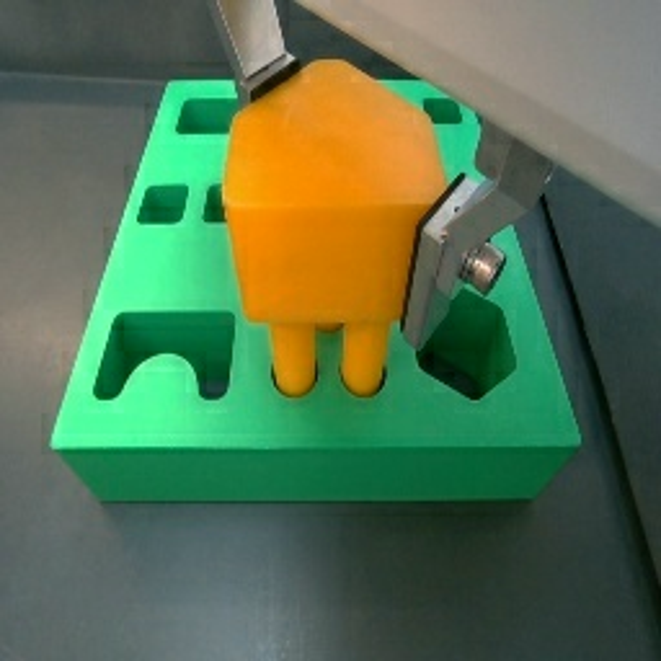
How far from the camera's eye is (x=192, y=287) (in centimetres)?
21.0

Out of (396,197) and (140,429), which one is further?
(140,429)

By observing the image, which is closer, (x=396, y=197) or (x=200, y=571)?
(x=396, y=197)

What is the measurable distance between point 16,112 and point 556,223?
0.476 meters

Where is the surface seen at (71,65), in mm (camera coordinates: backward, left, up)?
(-398, 251, 198)

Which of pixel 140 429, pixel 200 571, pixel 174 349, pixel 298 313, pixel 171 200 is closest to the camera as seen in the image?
pixel 298 313

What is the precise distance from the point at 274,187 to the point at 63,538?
180 mm

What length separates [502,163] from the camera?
3.54 inches

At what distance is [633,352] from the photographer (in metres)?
0.226

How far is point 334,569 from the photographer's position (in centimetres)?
19.4

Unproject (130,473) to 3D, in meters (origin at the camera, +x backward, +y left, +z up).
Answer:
(-0.186, 0.090, -0.050)

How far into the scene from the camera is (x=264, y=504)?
0.683ft

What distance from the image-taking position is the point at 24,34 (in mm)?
383

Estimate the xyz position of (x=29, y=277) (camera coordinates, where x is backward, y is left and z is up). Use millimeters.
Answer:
(-279, 205, 28)

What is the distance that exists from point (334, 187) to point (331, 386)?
0.280 feet

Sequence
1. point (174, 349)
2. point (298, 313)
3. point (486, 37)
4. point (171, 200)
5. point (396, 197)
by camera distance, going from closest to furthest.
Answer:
point (486, 37)
point (396, 197)
point (298, 313)
point (174, 349)
point (171, 200)

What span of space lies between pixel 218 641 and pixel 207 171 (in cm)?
19.8

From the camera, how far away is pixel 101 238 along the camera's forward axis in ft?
0.974

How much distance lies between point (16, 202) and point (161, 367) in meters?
0.228

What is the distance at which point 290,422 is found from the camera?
17.6 centimetres

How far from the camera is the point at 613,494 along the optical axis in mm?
211

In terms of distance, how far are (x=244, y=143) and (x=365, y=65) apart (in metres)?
0.296
